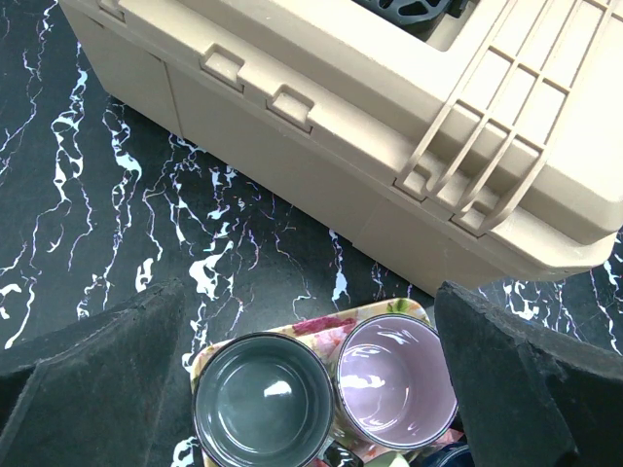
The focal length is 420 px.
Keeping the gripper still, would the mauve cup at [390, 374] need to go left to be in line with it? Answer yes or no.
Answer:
Yes
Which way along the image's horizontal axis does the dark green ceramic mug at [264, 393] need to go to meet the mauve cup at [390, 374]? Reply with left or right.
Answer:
right
